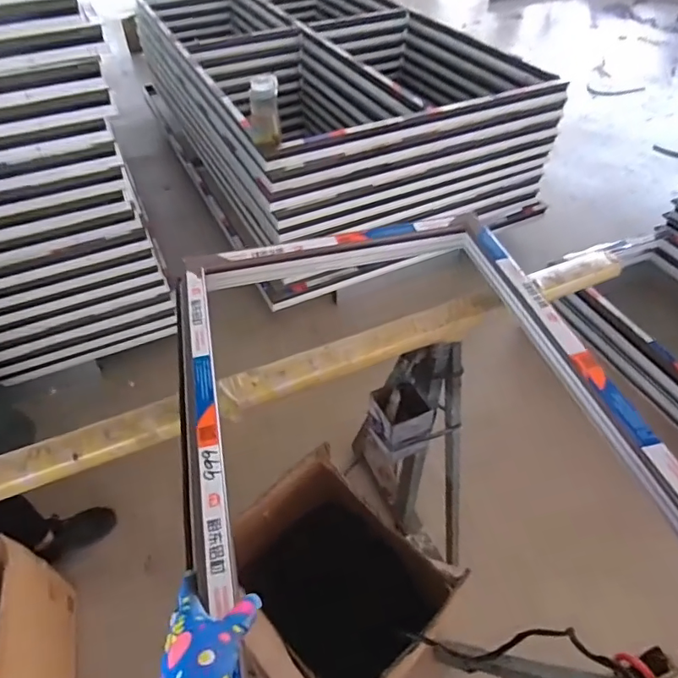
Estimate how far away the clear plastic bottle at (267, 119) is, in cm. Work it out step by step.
Edges: (262, 74), (266, 154)
Physical span ≈ 25.4 cm
Span in pixels = √((266 − 262)² + (154 − 74)²) = 80 px
Focal length ≈ 490 px
Distance = focal length × physical span ÷ span in pixels = 490 × 25.4 ÷ 80 = 155.6 cm
